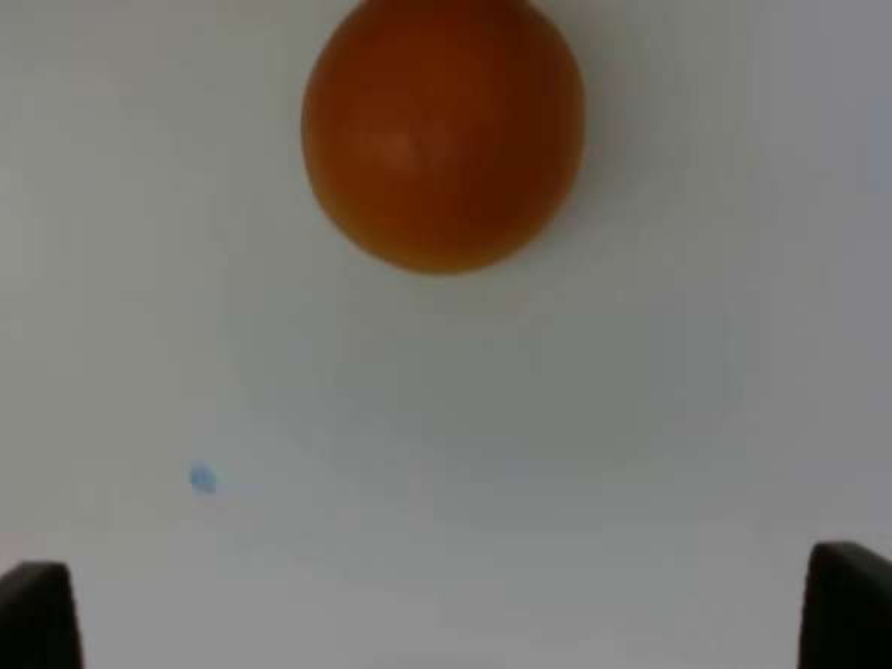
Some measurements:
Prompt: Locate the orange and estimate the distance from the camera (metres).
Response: (442, 136), 0.195 m

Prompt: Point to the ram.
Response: Not in this picture.

